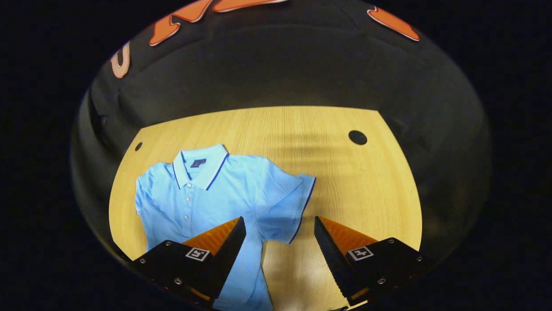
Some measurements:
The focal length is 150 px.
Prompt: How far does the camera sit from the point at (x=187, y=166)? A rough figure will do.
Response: about 0.30 metres

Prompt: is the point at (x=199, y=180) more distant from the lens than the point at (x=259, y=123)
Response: no

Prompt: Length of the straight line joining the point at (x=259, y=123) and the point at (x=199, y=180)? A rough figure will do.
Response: about 0.22 metres

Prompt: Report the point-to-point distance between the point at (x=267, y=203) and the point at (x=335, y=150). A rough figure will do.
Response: about 0.19 metres

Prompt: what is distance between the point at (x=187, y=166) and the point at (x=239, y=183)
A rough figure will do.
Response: about 0.15 metres

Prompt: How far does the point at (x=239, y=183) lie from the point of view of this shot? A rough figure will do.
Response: about 0.26 metres

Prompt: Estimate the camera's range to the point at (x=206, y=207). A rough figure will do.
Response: about 0.23 metres

